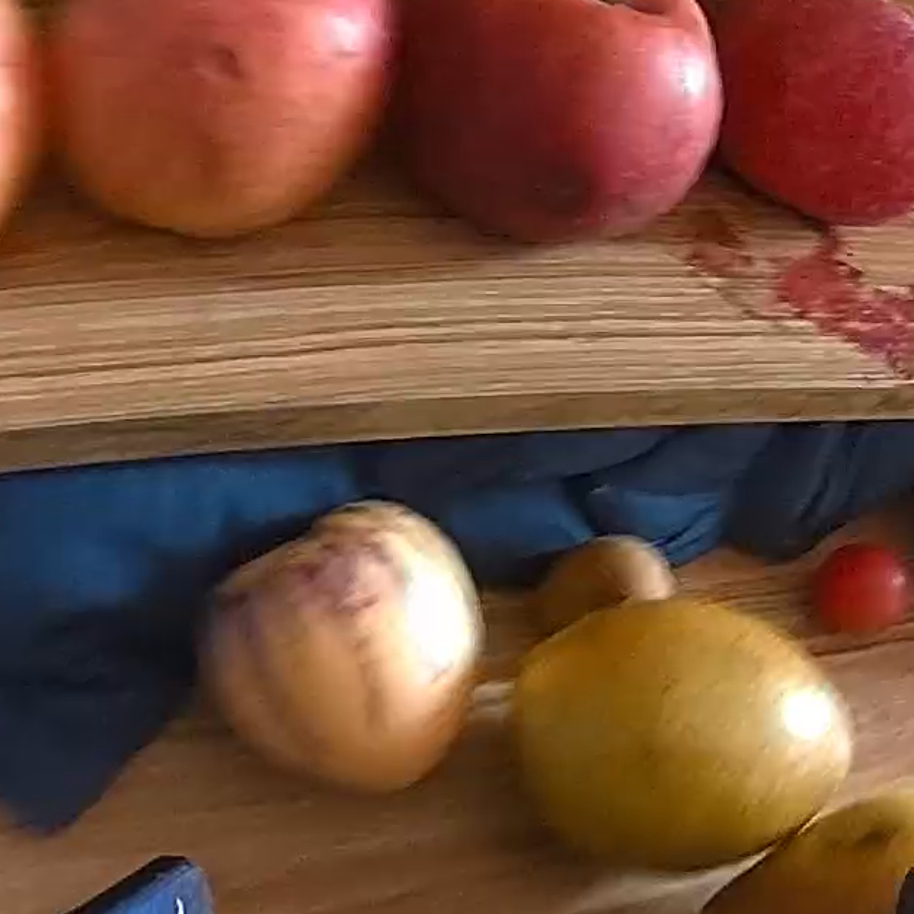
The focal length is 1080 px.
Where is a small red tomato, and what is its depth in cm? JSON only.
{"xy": [863, 579], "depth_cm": 25.6}
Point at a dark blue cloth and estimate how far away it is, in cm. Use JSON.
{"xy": [31, 613], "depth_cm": 18.6}
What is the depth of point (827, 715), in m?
0.201
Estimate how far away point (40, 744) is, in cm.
19.4
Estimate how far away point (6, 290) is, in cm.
17.8
